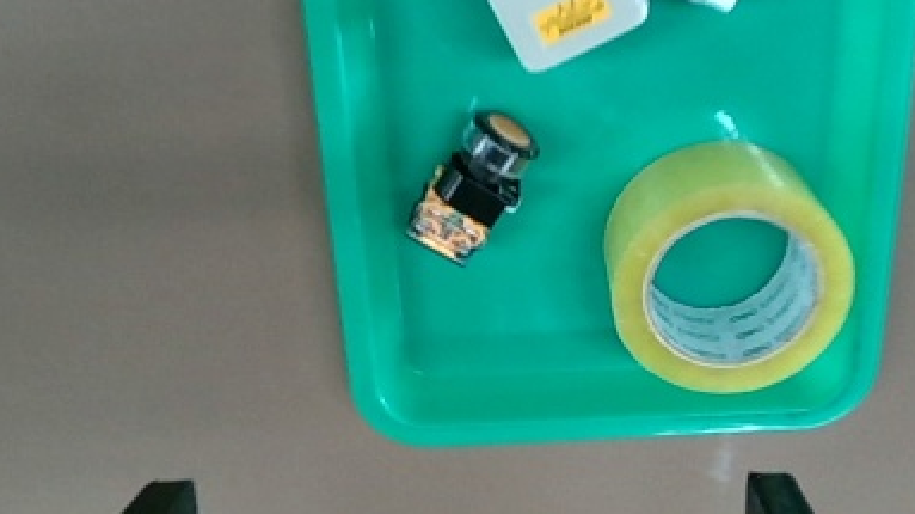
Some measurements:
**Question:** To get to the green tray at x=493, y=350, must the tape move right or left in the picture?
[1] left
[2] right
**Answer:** 1

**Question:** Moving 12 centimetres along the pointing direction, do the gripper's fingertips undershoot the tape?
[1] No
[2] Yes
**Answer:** 2

